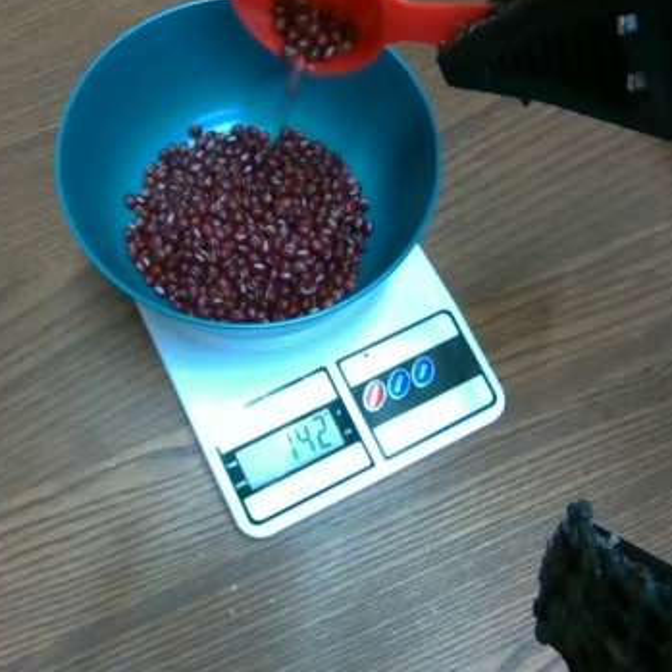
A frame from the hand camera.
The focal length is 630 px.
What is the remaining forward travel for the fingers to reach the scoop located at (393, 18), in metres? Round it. ~0.17 metres
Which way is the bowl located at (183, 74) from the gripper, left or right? left
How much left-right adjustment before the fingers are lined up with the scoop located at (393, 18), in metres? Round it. right 0.05 metres
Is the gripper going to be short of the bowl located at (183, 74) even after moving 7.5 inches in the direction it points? yes
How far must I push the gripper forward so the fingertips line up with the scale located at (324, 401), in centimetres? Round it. ~20 centimetres
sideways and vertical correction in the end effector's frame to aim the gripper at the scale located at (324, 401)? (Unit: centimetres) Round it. right 3 centimetres, then down 10 centimetres
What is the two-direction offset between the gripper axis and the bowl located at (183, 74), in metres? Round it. left 0.04 metres, then up 0.05 metres
